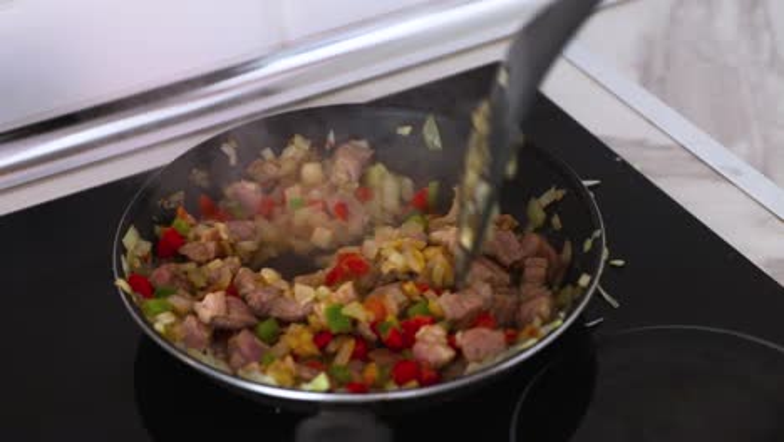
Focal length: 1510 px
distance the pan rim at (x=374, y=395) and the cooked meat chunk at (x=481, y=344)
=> They're about 10.3 centimetres apart.
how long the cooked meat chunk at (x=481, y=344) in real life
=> Roughly 2.8 centimetres at its longest.
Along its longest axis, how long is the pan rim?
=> 26.3 centimetres, roughly.
